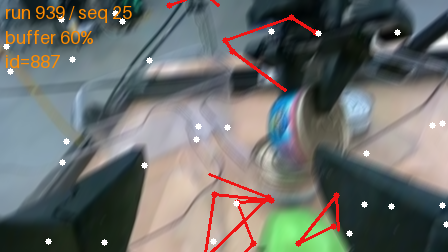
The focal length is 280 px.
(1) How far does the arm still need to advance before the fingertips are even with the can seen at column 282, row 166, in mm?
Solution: 165
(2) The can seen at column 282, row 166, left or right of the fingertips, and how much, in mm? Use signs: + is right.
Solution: +73
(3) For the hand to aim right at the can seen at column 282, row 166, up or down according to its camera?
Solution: down
